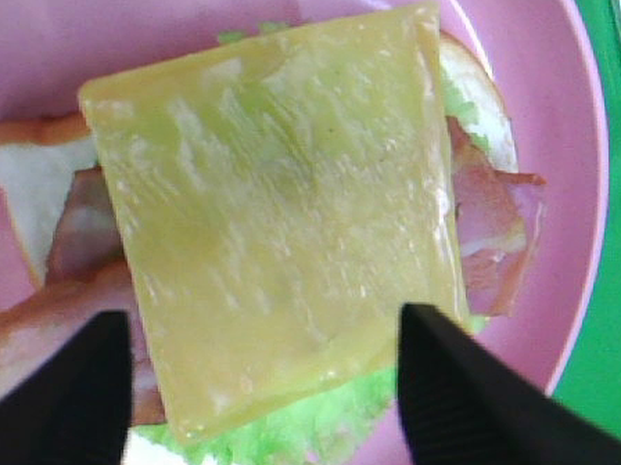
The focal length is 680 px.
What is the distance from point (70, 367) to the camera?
9.4cm

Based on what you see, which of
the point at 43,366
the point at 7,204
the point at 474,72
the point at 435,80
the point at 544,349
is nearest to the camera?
the point at 43,366

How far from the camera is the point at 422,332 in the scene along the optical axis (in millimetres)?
109

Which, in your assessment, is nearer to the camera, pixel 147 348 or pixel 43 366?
pixel 43 366

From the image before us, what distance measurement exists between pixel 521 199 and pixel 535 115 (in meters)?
0.030

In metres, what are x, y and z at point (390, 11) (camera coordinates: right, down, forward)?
(0.018, -0.049, 0.150)

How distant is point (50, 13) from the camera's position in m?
0.142

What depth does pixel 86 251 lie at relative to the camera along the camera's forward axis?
5.42 inches

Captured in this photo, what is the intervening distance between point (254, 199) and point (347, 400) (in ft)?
0.238

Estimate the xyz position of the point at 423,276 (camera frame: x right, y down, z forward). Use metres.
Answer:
(0.027, 0.010, 0.171)

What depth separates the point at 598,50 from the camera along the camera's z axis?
0.756 feet

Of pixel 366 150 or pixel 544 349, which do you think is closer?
pixel 366 150

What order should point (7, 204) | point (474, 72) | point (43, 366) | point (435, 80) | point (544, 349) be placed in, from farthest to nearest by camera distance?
point (544, 349) → point (474, 72) → point (435, 80) → point (7, 204) → point (43, 366)

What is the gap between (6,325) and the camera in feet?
0.444

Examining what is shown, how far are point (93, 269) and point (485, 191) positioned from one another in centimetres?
9.8

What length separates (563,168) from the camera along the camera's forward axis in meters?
0.203

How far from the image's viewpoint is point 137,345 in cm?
14.8

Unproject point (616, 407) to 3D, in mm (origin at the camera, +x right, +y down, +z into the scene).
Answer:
(121, 69, 291)

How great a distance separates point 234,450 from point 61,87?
10.0 centimetres

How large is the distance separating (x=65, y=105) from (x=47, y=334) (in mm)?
52

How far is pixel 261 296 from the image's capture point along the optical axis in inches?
6.01

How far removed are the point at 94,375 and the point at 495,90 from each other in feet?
0.437

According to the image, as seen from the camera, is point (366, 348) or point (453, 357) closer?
point (453, 357)
